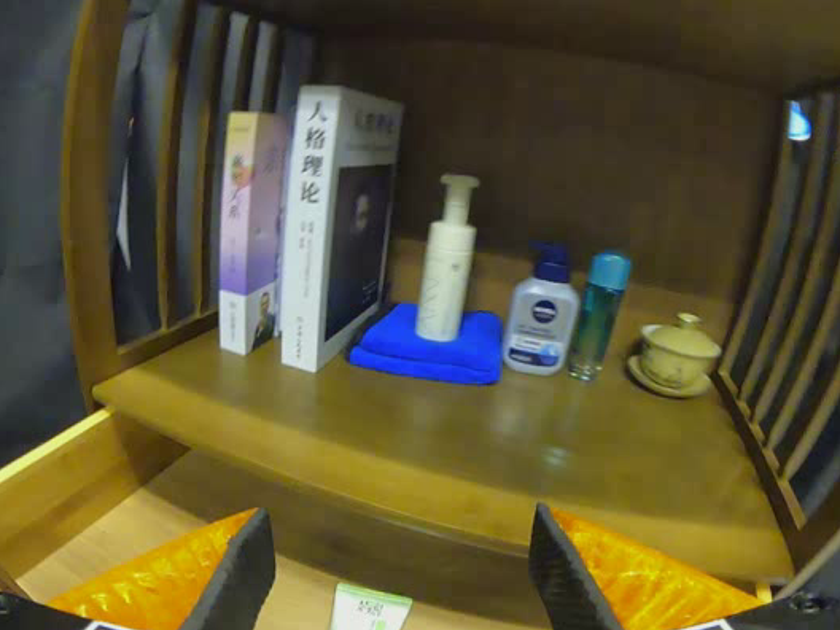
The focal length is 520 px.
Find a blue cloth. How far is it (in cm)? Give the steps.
Location: (460, 360)
Edge pixels: (361, 337), (498, 349)
Apparent span = √((498 - 361)² + (349 - 337)²) = 138 px
Actual span ≈ 12.6 cm
Distance = focal length · actual span / apparent span = 520 · 12.6 / 138 = 47.5 cm
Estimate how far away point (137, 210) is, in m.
0.88
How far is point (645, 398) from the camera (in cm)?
45.3
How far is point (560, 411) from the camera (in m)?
0.42
